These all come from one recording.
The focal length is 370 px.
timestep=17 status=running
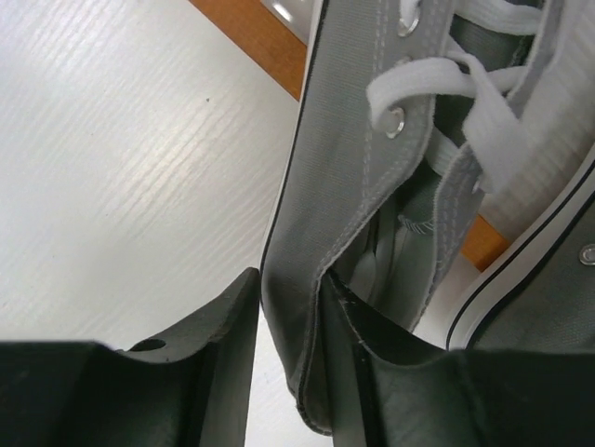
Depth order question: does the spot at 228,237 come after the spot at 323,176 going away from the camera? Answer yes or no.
Yes.
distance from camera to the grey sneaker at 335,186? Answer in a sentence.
It's roughly 12.8 centimetres from the lens.
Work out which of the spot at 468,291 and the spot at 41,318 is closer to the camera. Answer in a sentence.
The spot at 468,291 is in front.
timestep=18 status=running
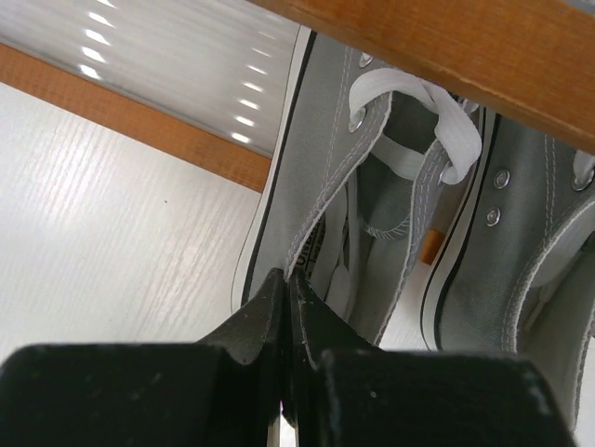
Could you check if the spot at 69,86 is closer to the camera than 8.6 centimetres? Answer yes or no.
No.
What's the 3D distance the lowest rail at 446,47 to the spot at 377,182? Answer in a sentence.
My estimate is 8.1 centimetres.
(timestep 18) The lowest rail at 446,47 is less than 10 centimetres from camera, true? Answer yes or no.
Yes.
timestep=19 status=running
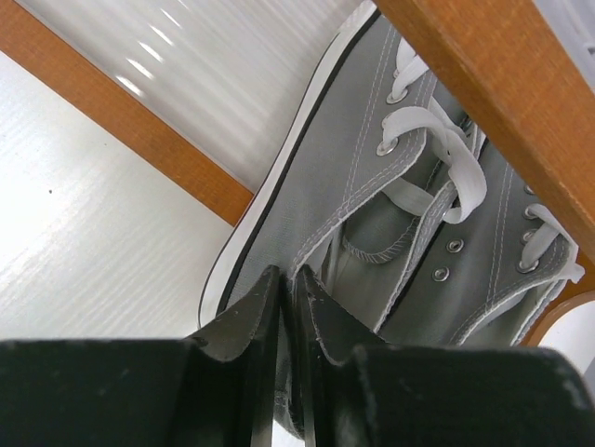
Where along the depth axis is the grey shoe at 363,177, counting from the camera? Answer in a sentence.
I'd estimate 13.4 centimetres.
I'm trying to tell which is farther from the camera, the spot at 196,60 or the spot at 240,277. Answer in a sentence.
The farther one is the spot at 196,60.
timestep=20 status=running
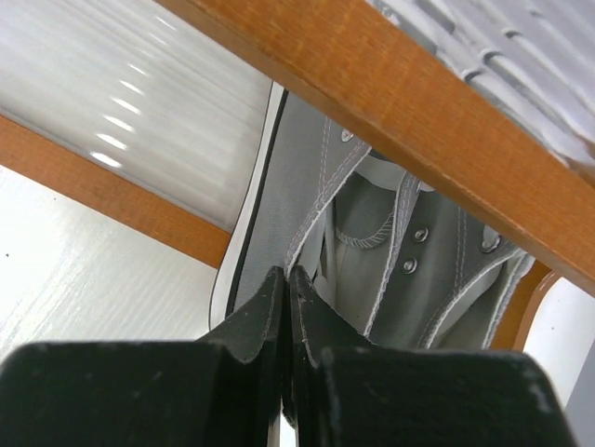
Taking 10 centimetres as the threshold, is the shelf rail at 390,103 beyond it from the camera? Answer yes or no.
No.
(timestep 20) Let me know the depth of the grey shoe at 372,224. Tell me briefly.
Approximately 17.0 centimetres.
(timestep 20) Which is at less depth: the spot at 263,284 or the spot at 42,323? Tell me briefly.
Closer: the spot at 263,284
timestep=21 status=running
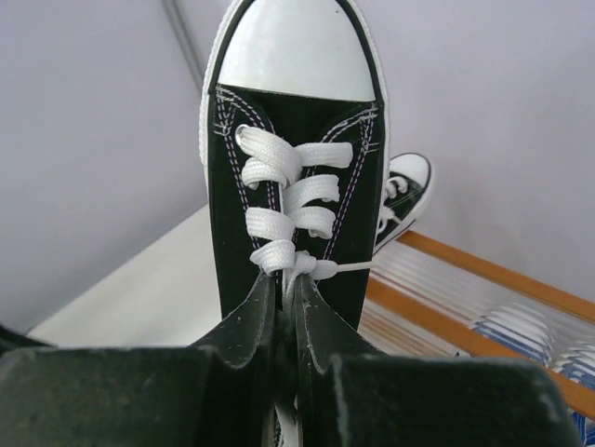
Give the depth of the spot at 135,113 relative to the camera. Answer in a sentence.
That's 81.2 centimetres.
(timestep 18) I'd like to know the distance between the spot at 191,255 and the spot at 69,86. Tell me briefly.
Around 11.6 centimetres.
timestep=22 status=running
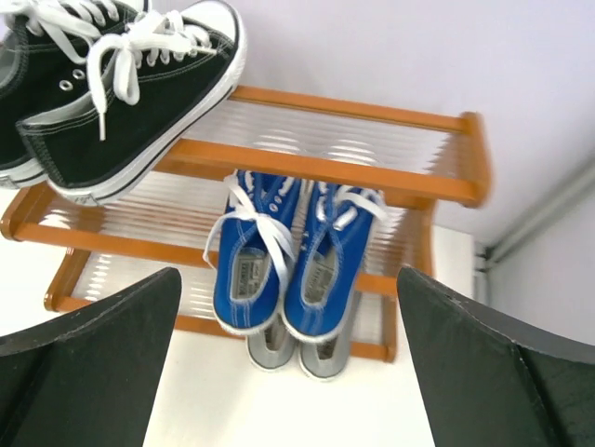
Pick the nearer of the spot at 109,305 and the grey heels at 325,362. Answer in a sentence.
The spot at 109,305 is nearer.
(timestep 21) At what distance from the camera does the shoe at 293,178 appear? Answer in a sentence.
The shoe at 293,178 sits about 14.1 centimetres away.
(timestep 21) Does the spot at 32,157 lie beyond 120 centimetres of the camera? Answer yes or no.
No.
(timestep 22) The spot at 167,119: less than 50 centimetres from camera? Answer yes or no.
Yes.
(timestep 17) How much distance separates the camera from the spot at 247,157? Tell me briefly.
About 19.1 centimetres from the camera.
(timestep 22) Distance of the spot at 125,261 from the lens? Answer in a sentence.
It's roughly 57.0 centimetres from the lens.
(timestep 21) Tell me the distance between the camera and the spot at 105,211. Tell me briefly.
87.3 centimetres from the camera.
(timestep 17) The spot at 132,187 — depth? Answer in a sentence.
It's about 19.7 centimetres away.
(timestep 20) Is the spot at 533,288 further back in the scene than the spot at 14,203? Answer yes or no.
Yes.
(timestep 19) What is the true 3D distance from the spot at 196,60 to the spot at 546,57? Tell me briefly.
Close to 16.9 centimetres.
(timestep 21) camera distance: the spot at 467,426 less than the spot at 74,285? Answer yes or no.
Yes.
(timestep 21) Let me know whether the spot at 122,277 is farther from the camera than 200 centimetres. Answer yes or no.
No.
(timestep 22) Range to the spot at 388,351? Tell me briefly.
Depth: 50.6 centimetres.
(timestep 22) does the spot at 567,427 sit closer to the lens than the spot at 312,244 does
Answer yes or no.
Yes.
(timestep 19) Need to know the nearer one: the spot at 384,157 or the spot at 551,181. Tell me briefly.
The spot at 551,181, it seems.
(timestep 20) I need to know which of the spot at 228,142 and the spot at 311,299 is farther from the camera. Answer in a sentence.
The spot at 228,142 is deeper.
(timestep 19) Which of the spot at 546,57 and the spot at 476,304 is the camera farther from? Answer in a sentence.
The spot at 476,304 is the more distant one.
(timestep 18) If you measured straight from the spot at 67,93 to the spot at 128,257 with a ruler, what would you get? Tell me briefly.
Around 10.0 centimetres.
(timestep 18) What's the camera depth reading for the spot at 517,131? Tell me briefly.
15.8 centimetres or so.
